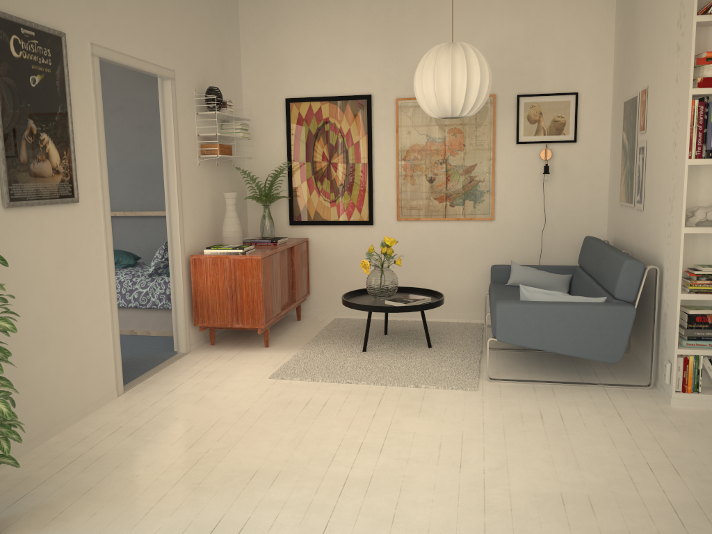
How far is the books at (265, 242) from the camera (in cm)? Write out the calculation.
Edges: (242, 242), (286, 242)
True span: about 36.6 cm
Apparent span = 286 - 242 = 44 px
Focal length: about 620 px
Distance from the camera = focal length * true span / apparent span = 620 * 36.6 / 44 = 515.7 cm
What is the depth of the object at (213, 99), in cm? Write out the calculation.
Edges: (213, 86), (213, 111)
True span: about 19.4 cm
Apparent span = 111 - 86 = 25 px
Distance from the camera = focal length * true span / apparent span = 620 * 19.4 / 25 = 481.1 cm
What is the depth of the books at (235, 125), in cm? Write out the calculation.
Edges: (222, 125), (249, 125)
True span: about 22.8 cm
Apparent span = 249 - 222 = 27 px
Distance from the camera = focal length * true span / apparent span = 620 * 22.8 / 27 = 523.6 cm
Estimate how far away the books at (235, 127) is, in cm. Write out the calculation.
Edges: (221, 126), (249, 127)
True span: about 23.0 cm
Apparent span = sqrt((249 - 221)^2 + (127 - 126)^2) = 28 px
Distance from the camera = focal length * true span / apparent span = 620 * 23.0 / 28 = 509.3 cm
